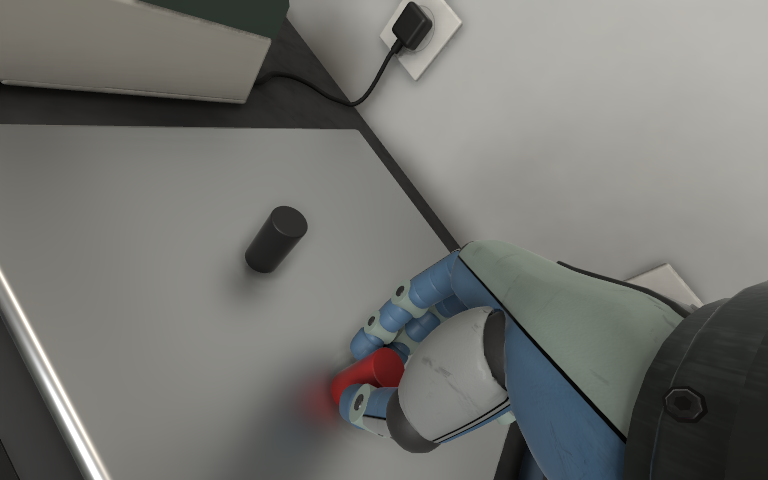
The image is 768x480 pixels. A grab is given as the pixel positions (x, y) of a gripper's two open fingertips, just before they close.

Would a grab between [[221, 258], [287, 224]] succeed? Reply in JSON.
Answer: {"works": true}

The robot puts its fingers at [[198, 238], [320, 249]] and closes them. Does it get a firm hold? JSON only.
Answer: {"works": true}

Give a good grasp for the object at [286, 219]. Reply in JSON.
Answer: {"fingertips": [[236, 219], [294, 284]]}

